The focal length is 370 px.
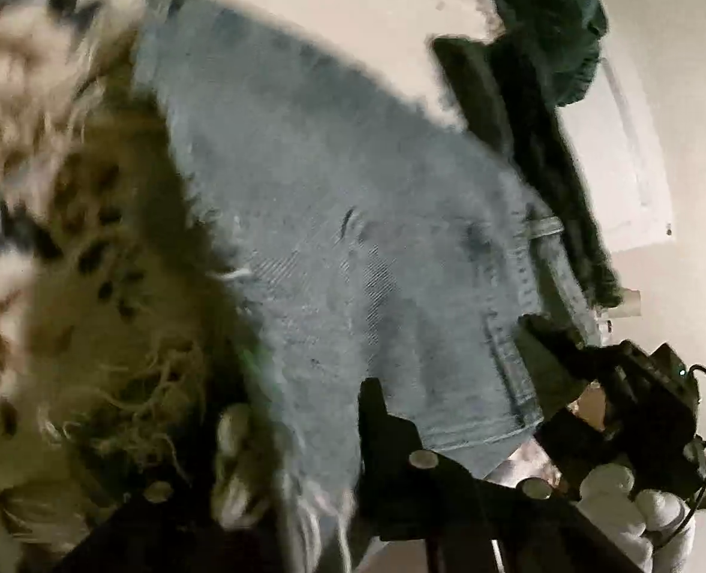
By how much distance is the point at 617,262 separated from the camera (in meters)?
1.570

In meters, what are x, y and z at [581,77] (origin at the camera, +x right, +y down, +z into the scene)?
(0.984, -0.891, 1.153)

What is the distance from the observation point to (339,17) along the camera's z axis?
271 mm

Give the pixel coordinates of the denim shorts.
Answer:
(370, 256)

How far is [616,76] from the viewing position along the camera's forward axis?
3.801 ft

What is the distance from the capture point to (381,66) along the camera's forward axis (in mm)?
305

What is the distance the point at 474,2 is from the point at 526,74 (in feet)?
1.959

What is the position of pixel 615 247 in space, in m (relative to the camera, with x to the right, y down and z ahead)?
(1.321, -0.196, 1.498)

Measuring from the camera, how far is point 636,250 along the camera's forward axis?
4.852 ft

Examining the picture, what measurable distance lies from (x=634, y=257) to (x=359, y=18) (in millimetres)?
1896

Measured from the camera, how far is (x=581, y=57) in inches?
33.78

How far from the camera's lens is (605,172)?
1377 millimetres

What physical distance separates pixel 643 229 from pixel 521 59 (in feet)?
5.555

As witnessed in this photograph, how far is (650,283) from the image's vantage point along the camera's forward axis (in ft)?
4.856
